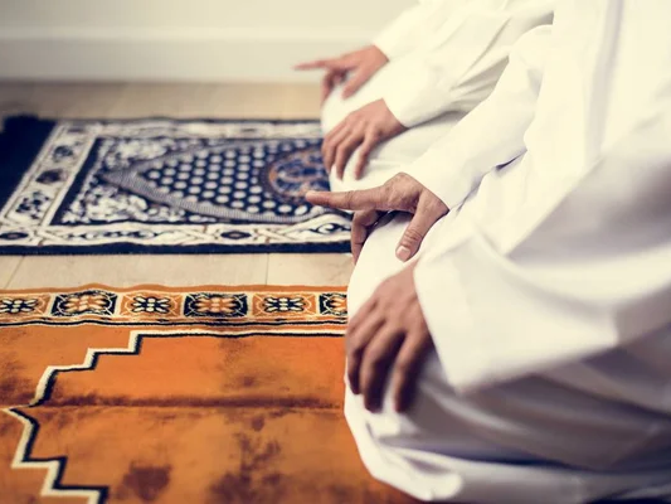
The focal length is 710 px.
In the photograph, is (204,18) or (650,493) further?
(204,18)

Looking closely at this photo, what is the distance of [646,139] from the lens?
2.06 feet

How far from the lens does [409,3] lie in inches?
88.0

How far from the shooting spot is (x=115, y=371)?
3.22 ft

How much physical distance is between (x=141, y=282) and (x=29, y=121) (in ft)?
2.95

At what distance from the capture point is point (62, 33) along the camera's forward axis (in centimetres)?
218

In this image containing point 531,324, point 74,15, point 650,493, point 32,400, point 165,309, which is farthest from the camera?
point 74,15

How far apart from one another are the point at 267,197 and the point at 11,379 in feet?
2.26

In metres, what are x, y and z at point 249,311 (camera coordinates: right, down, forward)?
(-0.14, 0.10, 1.13)

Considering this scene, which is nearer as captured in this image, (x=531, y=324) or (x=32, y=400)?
(x=531, y=324)

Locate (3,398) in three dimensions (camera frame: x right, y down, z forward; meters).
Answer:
(-0.44, 0.19, 0.93)

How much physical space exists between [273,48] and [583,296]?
1793mm

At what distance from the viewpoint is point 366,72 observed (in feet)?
4.63

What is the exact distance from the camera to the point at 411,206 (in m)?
0.93

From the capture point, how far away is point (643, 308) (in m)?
0.62

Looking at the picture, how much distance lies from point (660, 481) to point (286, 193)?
96 cm

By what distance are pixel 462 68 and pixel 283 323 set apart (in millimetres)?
505

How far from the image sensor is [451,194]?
2.99ft

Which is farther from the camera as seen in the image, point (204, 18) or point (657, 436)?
point (204, 18)

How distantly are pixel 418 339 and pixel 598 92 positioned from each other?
30 cm

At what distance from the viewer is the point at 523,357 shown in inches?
25.4

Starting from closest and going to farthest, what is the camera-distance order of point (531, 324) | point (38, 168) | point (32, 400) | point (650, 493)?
point (531, 324), point (650, 493), point (32, 400), point (38, 168)

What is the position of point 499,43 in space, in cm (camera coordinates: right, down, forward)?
(26, -33, 114)
